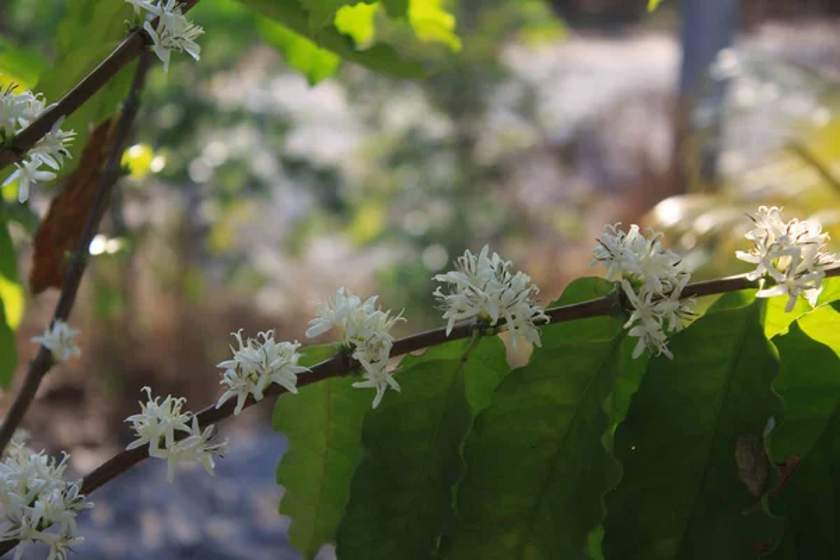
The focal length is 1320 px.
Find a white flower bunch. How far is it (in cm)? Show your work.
Pixel: (646, 284)
Endpoints: (620, 224), (672, 357)
Size in pixels = sqrt((672 - 620)^2 + (357 - 224)^2) = 143 px
Actual size: about 6.3 cm
Depth = focal length * actual size / size in pixels = 1320 * 6.3 / 143 = 58.2 cm
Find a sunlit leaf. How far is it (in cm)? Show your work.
Pixel: (699, 445)
Endpoints: (665, 557), (738, 308)
Size in pixels = sqrt((738 - 665)^2 + (557 - 308)^2) = 259 px
Actual size: about 11.5 cm
Depth = focal length * actual size / size in pixels = 1320 * 11.5 / 259 = 58.6 cm
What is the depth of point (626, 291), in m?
0.580
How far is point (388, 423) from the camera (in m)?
0.617
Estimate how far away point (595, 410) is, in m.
0.593
